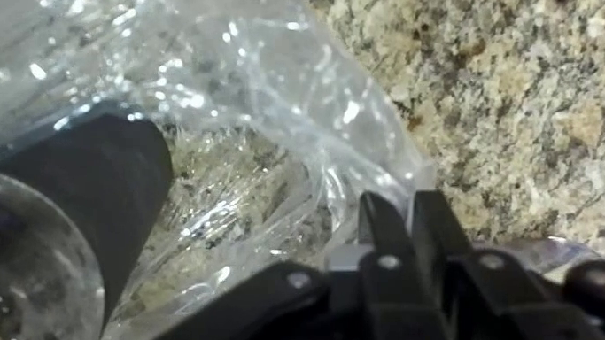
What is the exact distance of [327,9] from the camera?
320mm

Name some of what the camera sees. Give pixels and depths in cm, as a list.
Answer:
- bottle (104, 183): 21.2 cm

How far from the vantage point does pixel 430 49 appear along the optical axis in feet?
1.081

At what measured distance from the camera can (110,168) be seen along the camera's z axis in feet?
0.751

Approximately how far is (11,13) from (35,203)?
16.8cm

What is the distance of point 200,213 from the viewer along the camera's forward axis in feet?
1.085

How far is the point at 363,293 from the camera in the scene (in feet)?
0.388

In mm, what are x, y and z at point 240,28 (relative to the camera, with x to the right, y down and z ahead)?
(-30, -68, 312)

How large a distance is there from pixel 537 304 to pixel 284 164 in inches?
8.91

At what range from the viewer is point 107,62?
306mm

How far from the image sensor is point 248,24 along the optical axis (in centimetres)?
31.3

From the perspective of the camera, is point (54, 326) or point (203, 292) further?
point (203, 292)

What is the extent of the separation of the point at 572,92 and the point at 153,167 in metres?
0.217

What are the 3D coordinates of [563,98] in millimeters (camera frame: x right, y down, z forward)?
(136, -37, 341)

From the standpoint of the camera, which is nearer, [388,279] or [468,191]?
[388,279]

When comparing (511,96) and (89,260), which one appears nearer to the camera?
(89,260)

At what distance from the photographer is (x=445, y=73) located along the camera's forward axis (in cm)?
33.3

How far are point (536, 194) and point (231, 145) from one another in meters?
0.165
